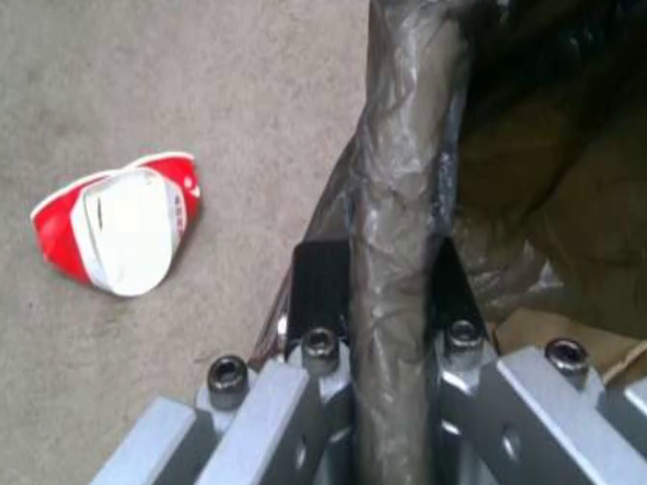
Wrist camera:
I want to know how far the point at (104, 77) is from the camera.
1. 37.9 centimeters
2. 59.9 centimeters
2
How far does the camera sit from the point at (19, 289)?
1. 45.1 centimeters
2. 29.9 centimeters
1
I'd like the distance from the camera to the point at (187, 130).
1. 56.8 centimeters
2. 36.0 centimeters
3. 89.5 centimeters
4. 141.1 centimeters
1
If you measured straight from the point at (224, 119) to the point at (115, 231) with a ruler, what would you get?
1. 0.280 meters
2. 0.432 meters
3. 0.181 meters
3
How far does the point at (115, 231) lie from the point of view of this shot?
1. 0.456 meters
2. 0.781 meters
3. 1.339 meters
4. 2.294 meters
1
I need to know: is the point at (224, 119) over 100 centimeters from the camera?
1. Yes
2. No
2
